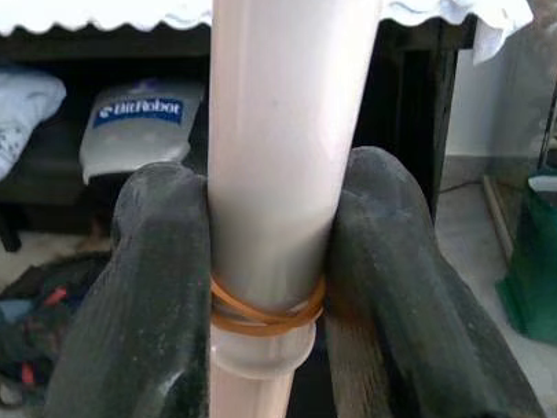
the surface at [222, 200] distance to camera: 8.4 centimeters
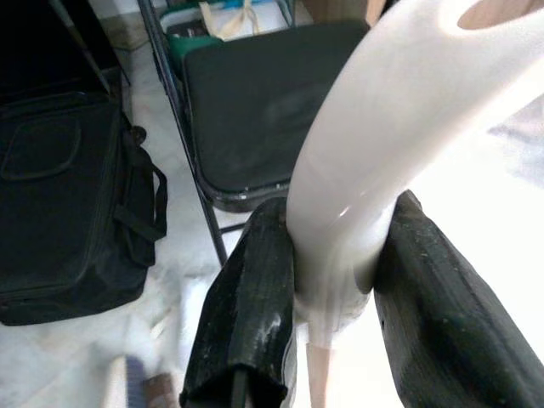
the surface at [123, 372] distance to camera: 74.4 centimeters
